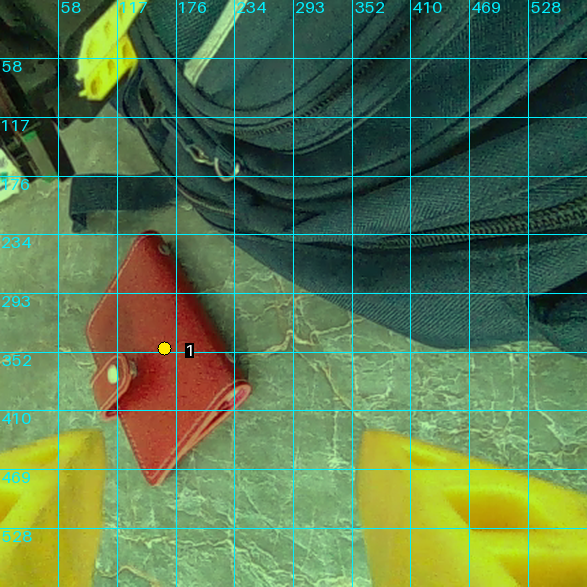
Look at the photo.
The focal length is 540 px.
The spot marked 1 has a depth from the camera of 10.1 inches.
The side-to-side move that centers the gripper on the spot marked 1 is 1.3 inches to the left.
